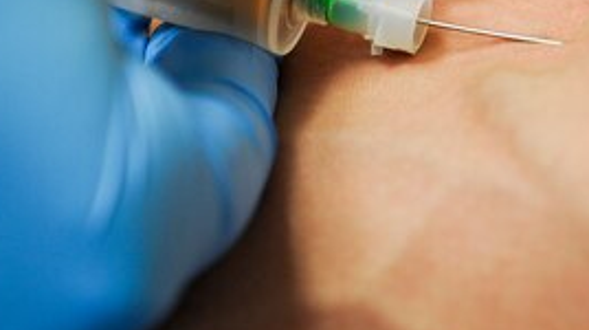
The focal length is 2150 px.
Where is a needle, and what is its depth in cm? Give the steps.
Location: (486, 31)
Endpoints: (416, 20), (561, 45)
Size in the image = √((561 − 416)² + (45 − 20)²) = 147 px
Real size ≈ 2.5 cm
Depth = focal length × real size / size in the image = 2150 × 2.5 / 147 = 36.6 cm
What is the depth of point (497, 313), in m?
0.328
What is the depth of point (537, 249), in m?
0.327
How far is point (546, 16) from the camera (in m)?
0.365
